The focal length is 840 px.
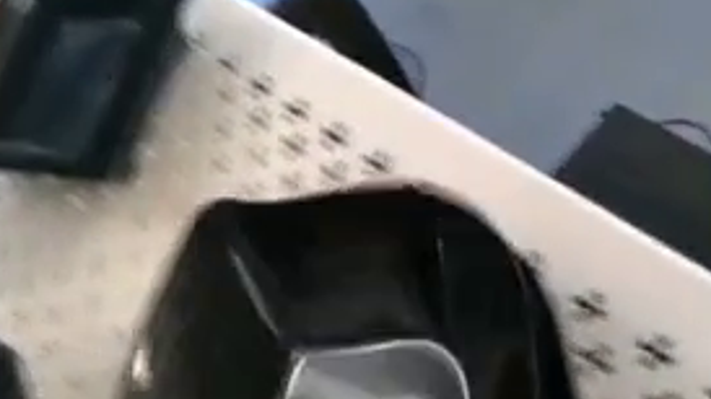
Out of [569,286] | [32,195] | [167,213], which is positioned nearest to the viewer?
[569,286]

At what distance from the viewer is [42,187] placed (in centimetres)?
25.8

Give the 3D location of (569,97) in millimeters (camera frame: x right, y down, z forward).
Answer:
(355, -167, 1397)

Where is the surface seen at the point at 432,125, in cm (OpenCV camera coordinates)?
(1.9, -1.7, 20.7)

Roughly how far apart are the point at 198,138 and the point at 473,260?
112mm

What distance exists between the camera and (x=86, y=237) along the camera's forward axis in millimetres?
241

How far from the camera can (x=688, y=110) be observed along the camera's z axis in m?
1.285

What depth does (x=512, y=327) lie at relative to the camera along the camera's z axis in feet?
0.463

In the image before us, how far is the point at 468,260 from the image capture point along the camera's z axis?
14.9cm

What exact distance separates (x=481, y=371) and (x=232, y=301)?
52 mm

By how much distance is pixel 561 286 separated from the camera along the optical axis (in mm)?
161

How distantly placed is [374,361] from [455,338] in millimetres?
16

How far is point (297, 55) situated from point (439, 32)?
1.402 meters

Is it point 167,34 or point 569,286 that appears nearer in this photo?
point 569,286

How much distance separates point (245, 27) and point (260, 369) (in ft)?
0.406

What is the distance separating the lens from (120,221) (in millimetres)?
237

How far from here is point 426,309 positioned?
153 mm

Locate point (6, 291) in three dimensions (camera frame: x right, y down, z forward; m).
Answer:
(-0.098, 0.027, 0.244)

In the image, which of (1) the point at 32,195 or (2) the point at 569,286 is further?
(1) the point at 32,195

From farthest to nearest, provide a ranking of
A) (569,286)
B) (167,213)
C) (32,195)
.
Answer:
(32,195), (167,213), (569,286)

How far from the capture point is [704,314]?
14.7 cm
